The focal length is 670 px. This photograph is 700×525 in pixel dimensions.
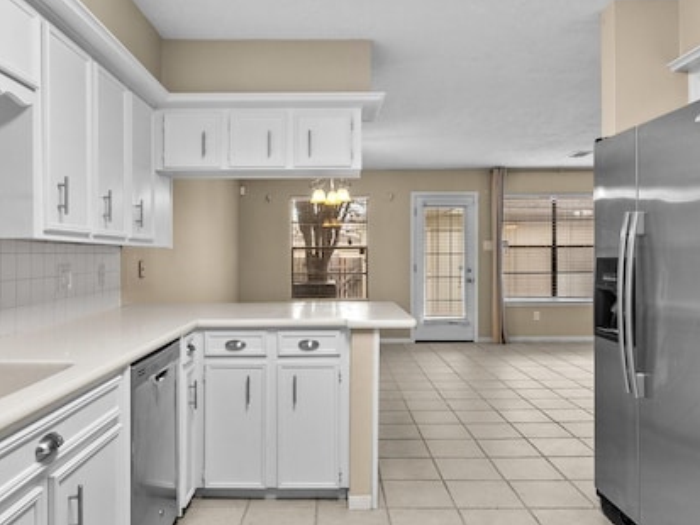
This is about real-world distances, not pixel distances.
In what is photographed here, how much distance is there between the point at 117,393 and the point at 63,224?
735 mm

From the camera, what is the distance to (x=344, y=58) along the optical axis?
4.09 m

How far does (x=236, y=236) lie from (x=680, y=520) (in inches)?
284

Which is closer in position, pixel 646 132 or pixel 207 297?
pixel 646 132

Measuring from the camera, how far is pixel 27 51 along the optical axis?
217cm

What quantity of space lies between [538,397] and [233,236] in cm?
427

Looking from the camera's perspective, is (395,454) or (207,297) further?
(207,297)

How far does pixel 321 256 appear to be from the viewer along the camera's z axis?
9.71 meters

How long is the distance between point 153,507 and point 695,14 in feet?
11.4

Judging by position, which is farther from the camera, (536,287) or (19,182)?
(536,287)

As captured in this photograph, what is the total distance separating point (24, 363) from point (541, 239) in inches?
355

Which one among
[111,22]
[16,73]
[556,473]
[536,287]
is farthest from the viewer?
[536,287]

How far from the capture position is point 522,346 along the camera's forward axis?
9583 mm

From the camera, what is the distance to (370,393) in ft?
11.0

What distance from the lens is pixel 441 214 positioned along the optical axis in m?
9.94

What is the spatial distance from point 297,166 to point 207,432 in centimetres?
161

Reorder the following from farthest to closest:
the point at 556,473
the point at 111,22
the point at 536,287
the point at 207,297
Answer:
the point at 536,287 → the point at 207,297 → the point at 556,473 → the point at 111,22

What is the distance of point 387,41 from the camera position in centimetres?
414

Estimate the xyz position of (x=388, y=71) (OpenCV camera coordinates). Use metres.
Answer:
(0.27, -1.35, 4.78)

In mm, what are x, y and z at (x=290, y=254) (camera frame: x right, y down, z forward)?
(-859, -107, 9576)

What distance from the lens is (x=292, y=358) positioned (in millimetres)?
3328

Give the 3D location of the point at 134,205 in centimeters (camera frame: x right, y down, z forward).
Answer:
(-113, -30, 346)

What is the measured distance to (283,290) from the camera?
376 inches
